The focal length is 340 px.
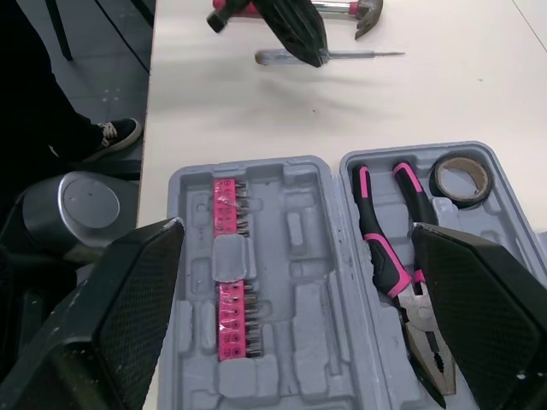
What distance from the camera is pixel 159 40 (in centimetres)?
36.5

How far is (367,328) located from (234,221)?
115mm

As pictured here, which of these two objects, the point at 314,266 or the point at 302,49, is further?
the point at 302,49

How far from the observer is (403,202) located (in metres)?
0.25

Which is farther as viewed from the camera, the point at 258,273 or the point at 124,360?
the point at 258,273

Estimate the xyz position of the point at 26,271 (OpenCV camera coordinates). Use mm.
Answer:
(-195, 49, 260)

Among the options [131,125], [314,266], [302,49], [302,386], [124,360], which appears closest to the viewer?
[124,360]

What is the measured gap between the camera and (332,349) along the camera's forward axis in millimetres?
202

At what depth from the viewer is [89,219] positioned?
0.32 meters

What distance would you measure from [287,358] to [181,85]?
265 millimetres

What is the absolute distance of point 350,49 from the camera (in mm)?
335

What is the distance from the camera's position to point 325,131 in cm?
28.9

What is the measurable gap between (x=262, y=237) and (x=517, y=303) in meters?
0.19

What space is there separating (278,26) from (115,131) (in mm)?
1005

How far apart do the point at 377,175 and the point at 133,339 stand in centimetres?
22.6

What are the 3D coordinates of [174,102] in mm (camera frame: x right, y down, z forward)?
(-94, -100, 316)

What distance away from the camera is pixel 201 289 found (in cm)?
22.6

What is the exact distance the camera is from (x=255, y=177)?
0.26 meters

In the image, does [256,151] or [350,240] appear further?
[256,151]

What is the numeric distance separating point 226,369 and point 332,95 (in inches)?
9.55

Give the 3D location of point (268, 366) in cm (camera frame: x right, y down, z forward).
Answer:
(-0.3, 9.4, 19.9)

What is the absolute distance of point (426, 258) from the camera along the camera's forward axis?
0.09 m

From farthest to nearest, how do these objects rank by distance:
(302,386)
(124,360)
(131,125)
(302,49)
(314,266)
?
(131,125) > (302,49) > (314,266) > (302,386) > (124,360)
